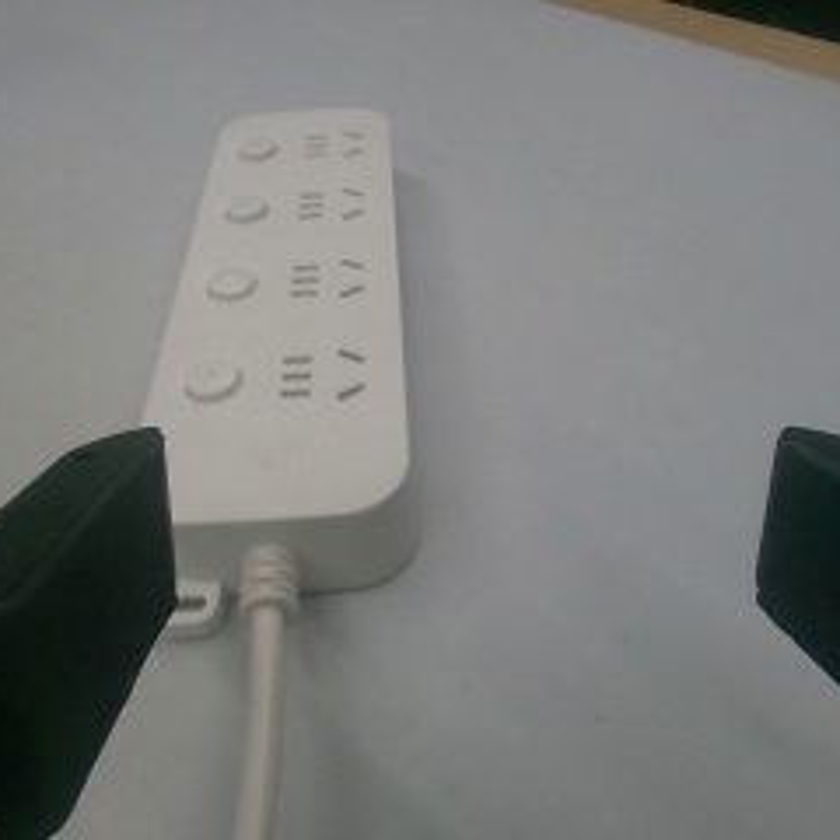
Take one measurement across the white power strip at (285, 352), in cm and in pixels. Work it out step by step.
Real span ≈ 6.5 cm
Opposite edges: (158, 361), (399, 345)
Span in pixels = sqrt((399 - 158)^2 + (361 - 345)^2) = 242 px
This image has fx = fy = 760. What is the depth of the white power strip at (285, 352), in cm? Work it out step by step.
Distance from the camera = focal length * real span / span in pixels = 760 * 6.5 / 242 = 20.4 cm
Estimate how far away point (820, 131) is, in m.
0.35
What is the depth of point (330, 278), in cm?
22.7
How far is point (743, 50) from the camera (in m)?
0.41
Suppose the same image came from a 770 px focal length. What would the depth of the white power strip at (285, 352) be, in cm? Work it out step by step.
Distance from the camera = focal length * real span / span in pixels = 770 * 6.5 / 242 = 20.7 cm
